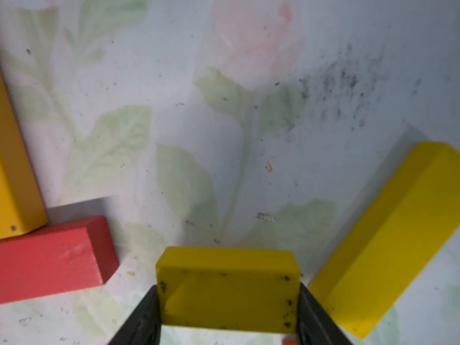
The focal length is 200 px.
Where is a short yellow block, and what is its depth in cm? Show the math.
Position in the image: (221, 288)
Endpoints: (157, 283), (298, 293)
Span in the image = √((298 − 157)² + (293 − 283)²) = 141 px
Real span ≈ 5.8 cm
Depth = focal length × real span / span in the image = 200 × 5.8 / 141 = 8.2 cm
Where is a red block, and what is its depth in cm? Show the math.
Position in the image: (60, 258)
Endpoints: (37, 230), (51, 294)
Span in the image = √((51 − 37)² + (294 − 230)²) = 66 px
Real span ≈ 3.0 cm
Depth = focal length × real span / span in the image = 200 × 3.0 / 66 = 9.1 cm
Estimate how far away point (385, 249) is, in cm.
9.2
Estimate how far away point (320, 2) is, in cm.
8.9
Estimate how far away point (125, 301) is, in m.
0.113
